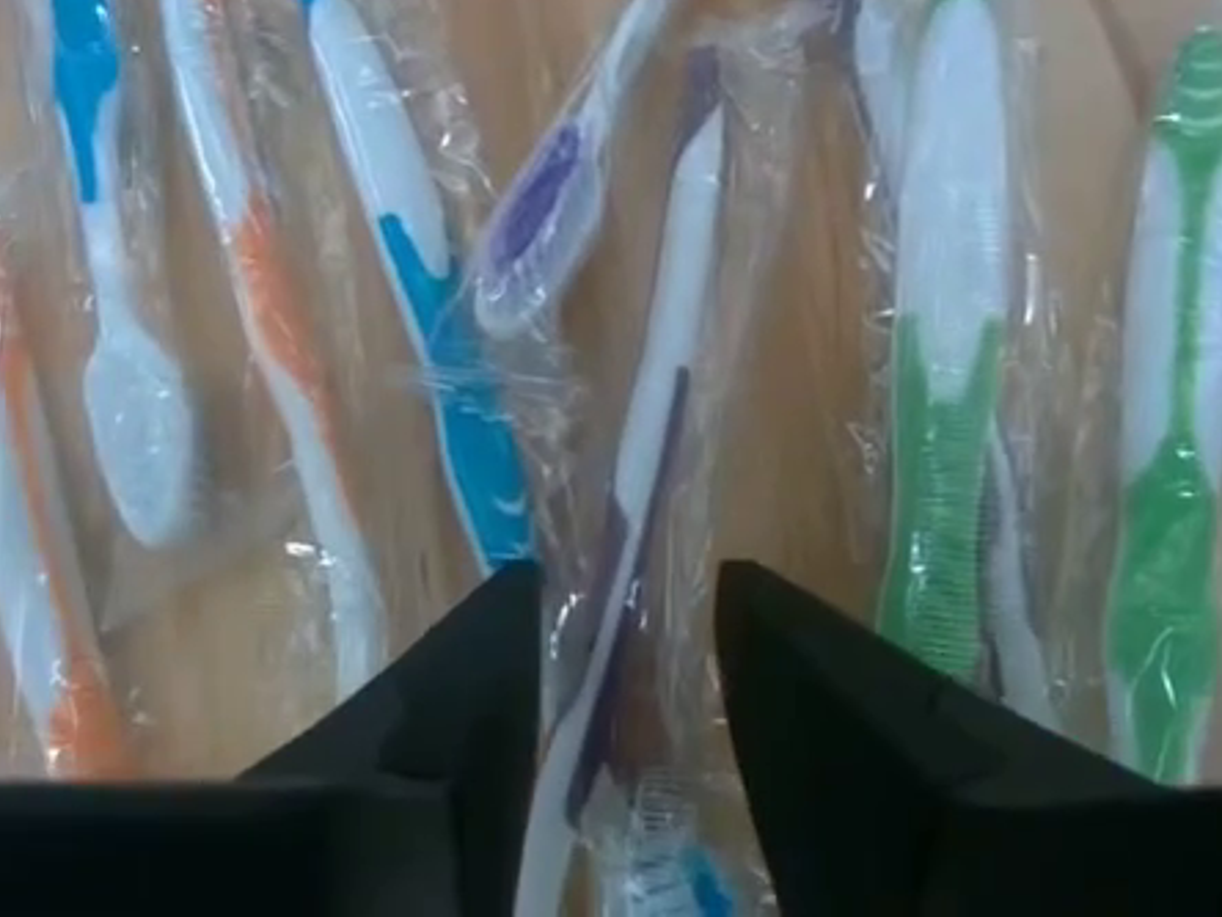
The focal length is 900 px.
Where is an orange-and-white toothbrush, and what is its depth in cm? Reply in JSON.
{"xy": [20, 530], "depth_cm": 13.3}
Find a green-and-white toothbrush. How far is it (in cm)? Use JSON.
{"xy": [1182, 293], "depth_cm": 13.2}
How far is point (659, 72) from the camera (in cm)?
14.1
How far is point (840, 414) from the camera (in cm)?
12.4
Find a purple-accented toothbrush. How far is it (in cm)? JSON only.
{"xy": [540, 229], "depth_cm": 13.2}
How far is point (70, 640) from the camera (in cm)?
12.7
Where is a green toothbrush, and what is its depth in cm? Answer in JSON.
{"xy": [956, 240], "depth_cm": 12.6}
